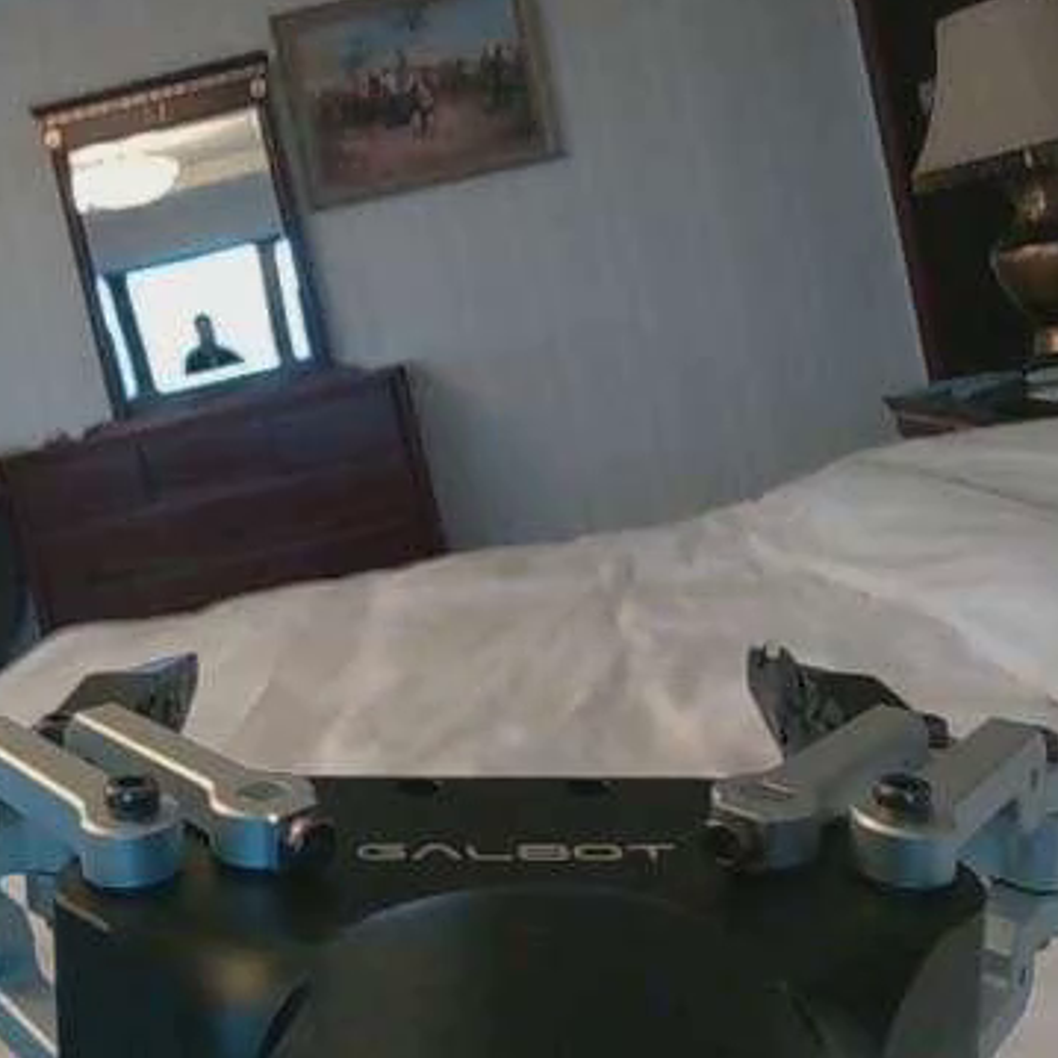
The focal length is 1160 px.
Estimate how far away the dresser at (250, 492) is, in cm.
322.1
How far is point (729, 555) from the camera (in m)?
1.422
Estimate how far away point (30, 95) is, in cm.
359.0
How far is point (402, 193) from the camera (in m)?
3.590
